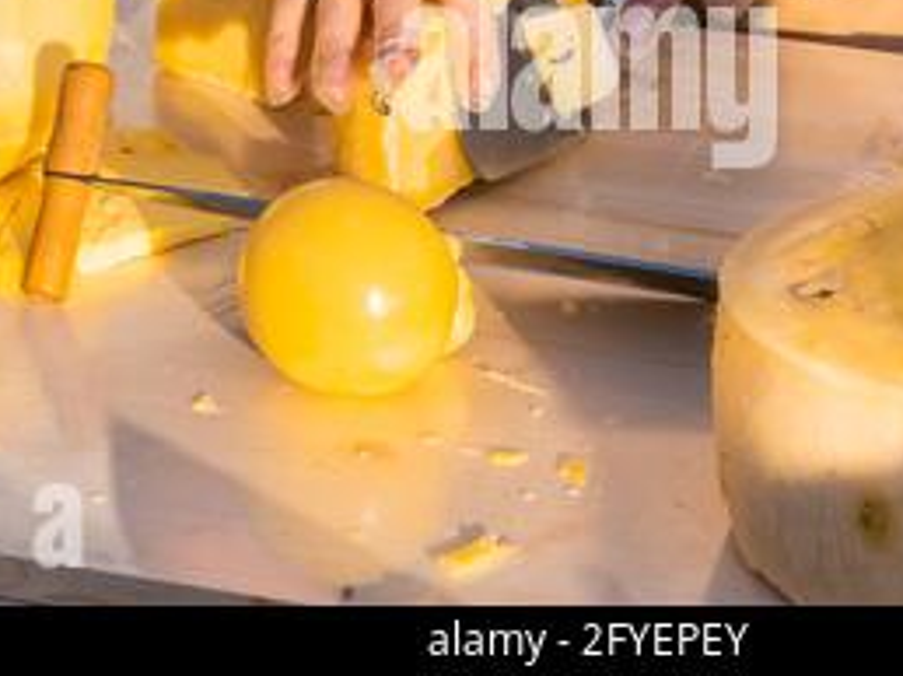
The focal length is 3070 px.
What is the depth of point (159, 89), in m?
1.713
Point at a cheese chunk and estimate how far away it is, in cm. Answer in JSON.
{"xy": [239, 19], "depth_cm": 169.8}
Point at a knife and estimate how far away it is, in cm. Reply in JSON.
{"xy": [474, 243], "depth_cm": 152.5}
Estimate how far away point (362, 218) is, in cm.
142.5
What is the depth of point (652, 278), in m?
1.507
